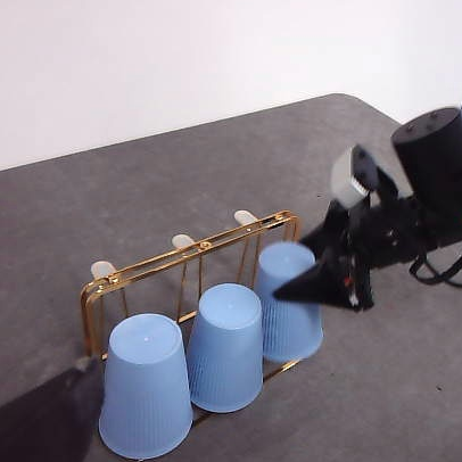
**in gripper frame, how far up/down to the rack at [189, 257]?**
Down by 10.4 cm.

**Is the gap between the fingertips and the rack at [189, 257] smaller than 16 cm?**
No.

